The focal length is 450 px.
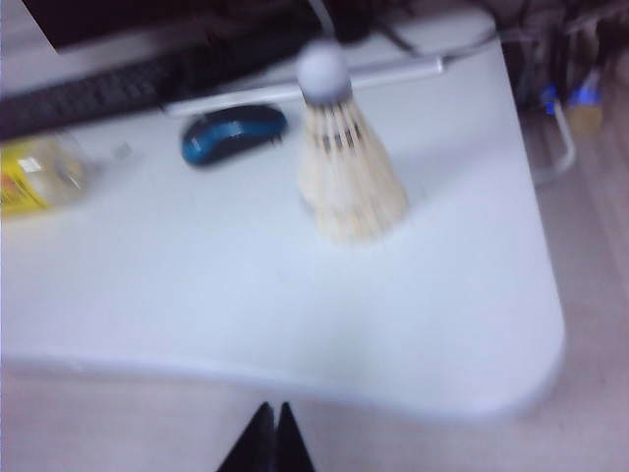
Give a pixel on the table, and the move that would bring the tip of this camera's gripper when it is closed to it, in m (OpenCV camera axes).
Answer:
(296,306), offset (-0.004, 0.003, 0.155)

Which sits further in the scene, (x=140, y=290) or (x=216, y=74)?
(x=216, y=74)

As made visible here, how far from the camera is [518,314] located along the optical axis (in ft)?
0.69

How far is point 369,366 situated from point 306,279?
70mm

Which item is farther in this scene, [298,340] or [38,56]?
[38,56]

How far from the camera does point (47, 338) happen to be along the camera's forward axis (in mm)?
288

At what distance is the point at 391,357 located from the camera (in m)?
0.21

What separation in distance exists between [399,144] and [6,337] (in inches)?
12.06

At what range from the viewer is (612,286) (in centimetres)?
27.0

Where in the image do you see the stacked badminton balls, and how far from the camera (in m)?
(344, 167), 0.247 m

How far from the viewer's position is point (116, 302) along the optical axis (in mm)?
296

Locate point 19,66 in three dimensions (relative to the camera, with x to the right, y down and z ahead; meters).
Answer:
(-0.450, -0.252, 0.668)

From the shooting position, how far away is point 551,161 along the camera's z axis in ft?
1.18

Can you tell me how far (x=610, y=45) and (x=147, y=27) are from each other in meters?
0.46

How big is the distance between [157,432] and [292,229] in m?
0.15

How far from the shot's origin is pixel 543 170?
1.166ft

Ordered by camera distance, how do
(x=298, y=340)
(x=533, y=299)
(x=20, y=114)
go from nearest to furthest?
(x=533, y=299)
(x=298, y=340)
(x=20, y=114)

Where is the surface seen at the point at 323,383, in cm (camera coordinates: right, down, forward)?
(0.2, 7.1, 21.2)

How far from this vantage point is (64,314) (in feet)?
0.99
